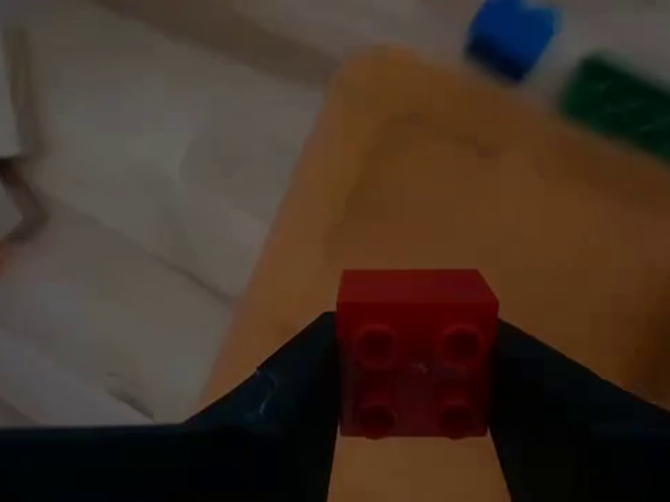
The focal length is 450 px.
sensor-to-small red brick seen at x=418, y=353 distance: 9 cm
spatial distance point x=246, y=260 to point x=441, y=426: 18 cm
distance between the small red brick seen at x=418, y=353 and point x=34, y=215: 27 cm
